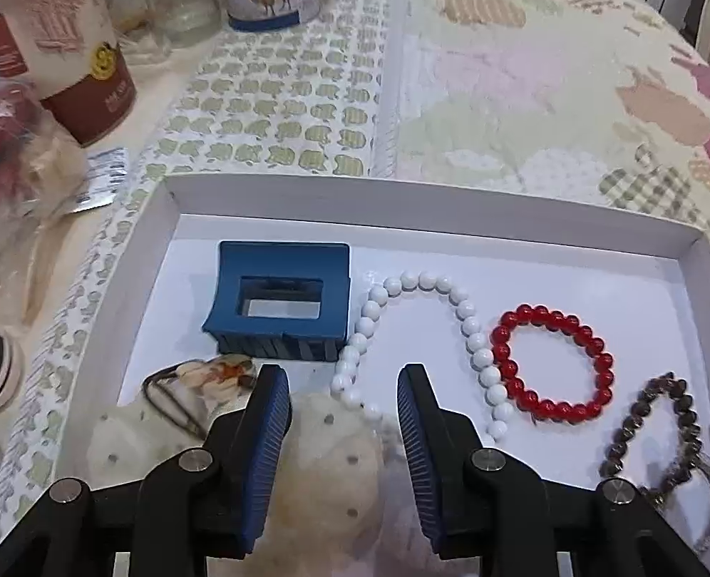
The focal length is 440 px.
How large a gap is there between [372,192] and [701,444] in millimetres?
227

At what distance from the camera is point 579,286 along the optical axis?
0.23 m

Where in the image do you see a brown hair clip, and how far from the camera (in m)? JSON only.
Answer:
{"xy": [195, 393], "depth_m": 0.166}

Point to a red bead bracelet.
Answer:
(550,364)

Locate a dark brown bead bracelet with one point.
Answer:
[657,429]

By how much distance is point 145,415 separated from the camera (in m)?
0.16

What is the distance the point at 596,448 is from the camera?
182mm

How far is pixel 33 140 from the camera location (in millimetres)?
212

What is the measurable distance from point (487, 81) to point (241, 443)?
34.1 centimetres

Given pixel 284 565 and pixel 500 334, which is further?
pixel 500 334

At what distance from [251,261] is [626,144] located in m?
0.30

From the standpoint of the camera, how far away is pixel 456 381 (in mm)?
201

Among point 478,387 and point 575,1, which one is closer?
point 478,387

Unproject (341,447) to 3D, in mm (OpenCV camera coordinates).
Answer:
(-5, 63, 167)

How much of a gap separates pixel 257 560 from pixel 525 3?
576mm

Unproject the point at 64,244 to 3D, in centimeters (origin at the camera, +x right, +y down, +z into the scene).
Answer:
(-19.5, -2.7, 24.7)

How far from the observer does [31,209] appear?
21.9cm

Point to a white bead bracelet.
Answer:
(462, 310)

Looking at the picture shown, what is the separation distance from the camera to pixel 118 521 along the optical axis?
6.6cm

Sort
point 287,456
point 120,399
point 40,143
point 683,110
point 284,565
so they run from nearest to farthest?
point 284,565
point 287,456
point 120,399
point 40,143
point 683,110

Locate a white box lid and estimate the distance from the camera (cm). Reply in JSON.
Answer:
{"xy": [693, 250], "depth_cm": 22.1}

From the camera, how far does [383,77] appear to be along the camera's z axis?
323 mm
